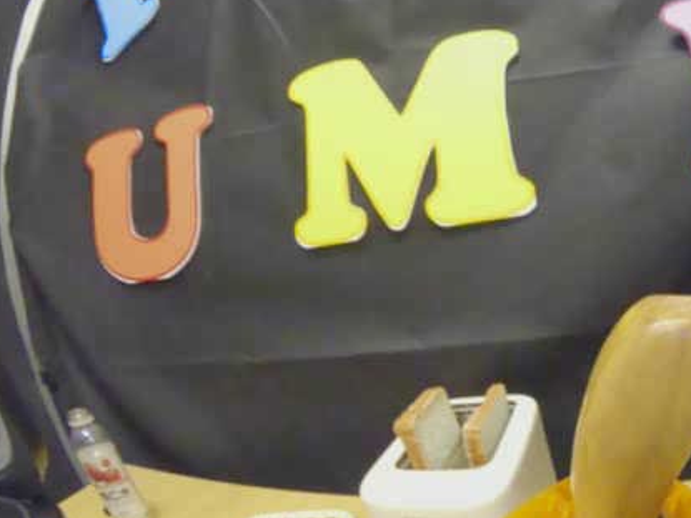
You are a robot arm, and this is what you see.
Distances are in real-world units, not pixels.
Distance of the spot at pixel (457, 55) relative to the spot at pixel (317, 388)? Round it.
That's roughly 58 centimeters.
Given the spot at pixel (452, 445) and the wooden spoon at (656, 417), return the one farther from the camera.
I think the spot at pixel (452, 445).
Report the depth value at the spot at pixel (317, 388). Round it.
Looks like 79 centimeters.
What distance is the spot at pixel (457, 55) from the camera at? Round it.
Roughly 71 centimeters.
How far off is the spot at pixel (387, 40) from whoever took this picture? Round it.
It's 76 centimeters away.
